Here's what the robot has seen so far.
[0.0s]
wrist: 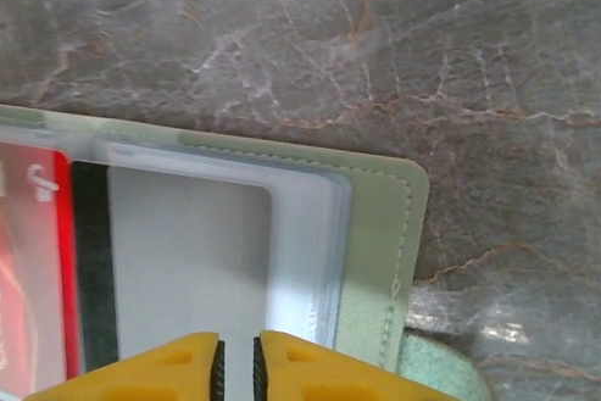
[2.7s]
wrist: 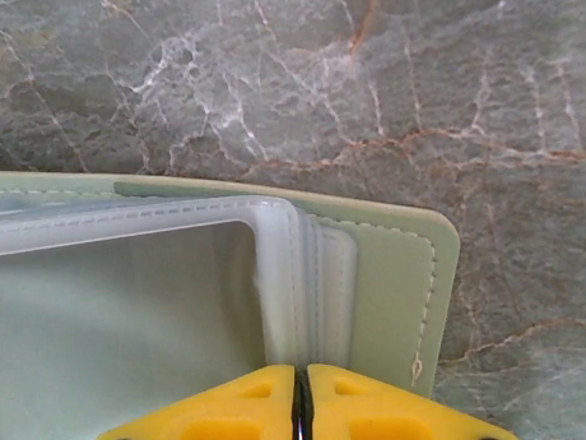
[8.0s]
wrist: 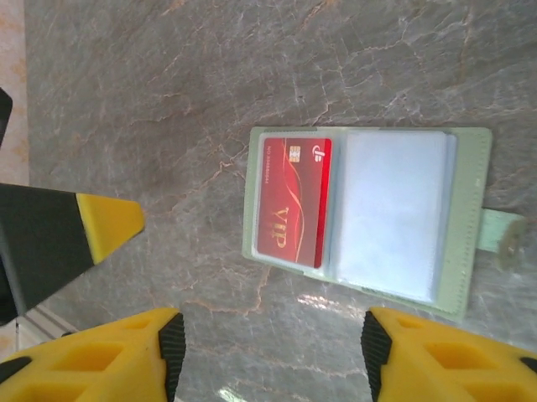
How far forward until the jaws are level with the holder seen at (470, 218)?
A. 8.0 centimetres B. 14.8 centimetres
A
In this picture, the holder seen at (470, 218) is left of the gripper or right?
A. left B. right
B
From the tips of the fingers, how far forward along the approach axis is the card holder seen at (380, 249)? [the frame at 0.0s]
2.3 centimetres
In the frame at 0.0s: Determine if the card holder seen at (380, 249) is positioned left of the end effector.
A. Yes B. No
B
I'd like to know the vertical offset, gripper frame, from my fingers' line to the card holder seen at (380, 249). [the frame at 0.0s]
up: 0.9 centimetres
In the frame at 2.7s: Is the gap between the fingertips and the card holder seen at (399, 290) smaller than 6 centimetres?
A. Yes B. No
A
